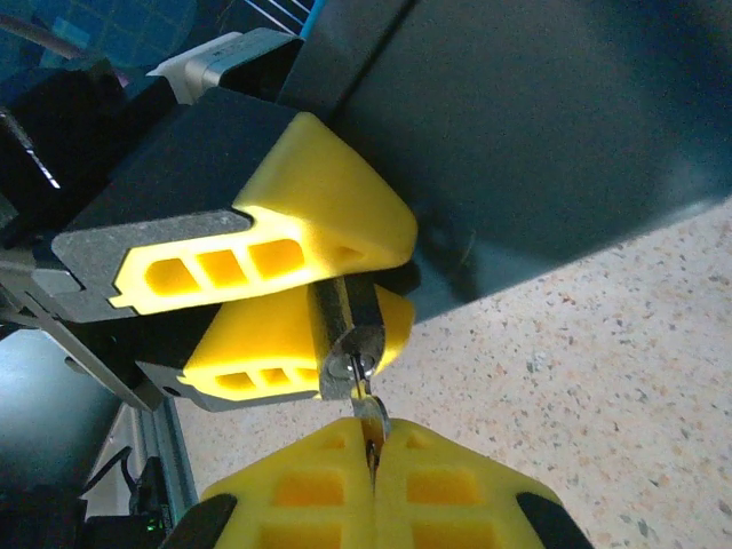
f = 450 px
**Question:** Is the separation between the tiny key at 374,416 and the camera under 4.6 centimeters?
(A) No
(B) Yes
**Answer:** (A) No

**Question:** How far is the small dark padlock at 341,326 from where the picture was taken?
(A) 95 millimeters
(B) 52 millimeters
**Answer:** (A) 95 millimeters

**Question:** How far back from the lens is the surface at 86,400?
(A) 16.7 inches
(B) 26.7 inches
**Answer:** (B) 26.7 inches

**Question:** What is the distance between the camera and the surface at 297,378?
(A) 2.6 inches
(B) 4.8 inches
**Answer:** (B) 4.8 inches

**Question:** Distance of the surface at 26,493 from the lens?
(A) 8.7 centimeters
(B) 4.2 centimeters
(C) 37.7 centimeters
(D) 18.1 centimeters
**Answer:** (C) 37.7 centimeters

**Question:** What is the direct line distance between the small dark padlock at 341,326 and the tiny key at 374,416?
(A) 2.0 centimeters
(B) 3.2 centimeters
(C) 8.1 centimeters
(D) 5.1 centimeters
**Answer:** (A) 2.0 centimeters

